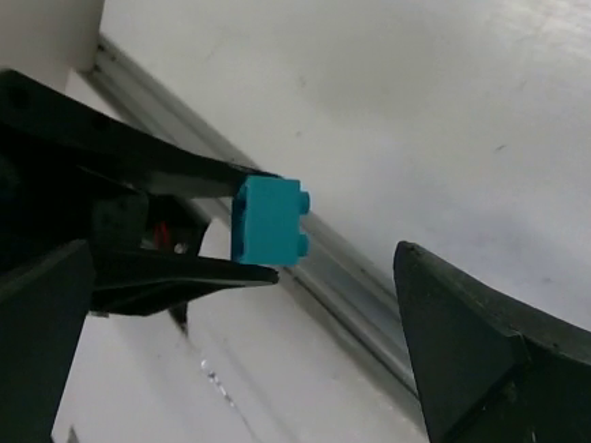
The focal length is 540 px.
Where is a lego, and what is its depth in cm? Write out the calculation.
Location: (270, 205)
Endpoints: (269, 265), (272, 177)
Span in the image = √((272 - 269)² + (265 - 177)²) = 88 px
True span ≈ 3.3 cm
Depth = focal length × true span / span in the image = 540 × 3.3 / 88 = 20.2 cm
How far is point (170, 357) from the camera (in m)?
0.58
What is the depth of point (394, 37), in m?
0.34
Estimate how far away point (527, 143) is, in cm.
27.8
